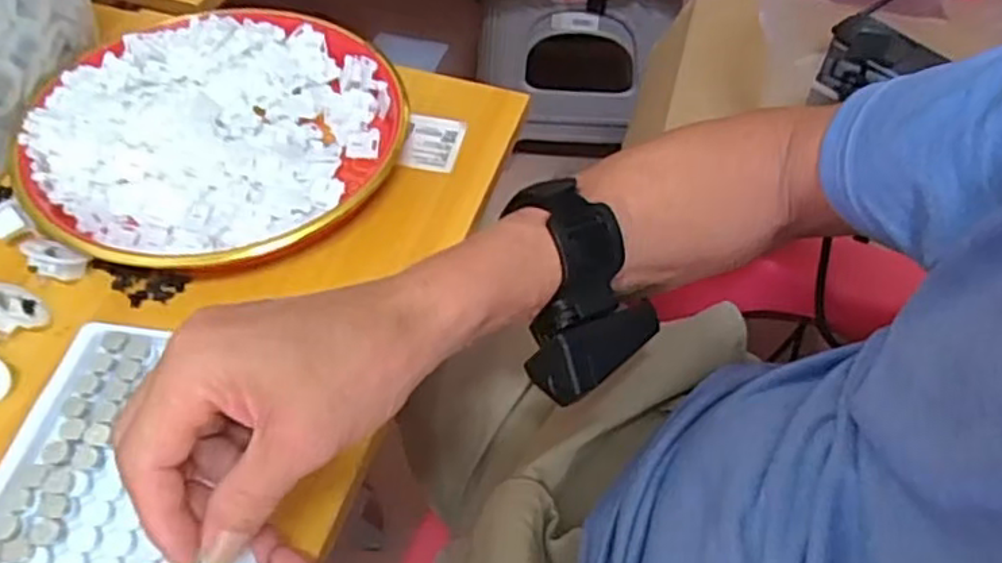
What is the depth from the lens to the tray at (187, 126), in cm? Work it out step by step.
Opposite edges: (11, 169), (408, 103)
True size across the view ≈ 25.2 cm
Apparent size = √((408 - 11)² + (169 - 103)²) = 402 px
Focal length ≈ 790 px
Distance = focal length · true size / apparent size = 790 · 25.2 / 402 = 49.5 cm
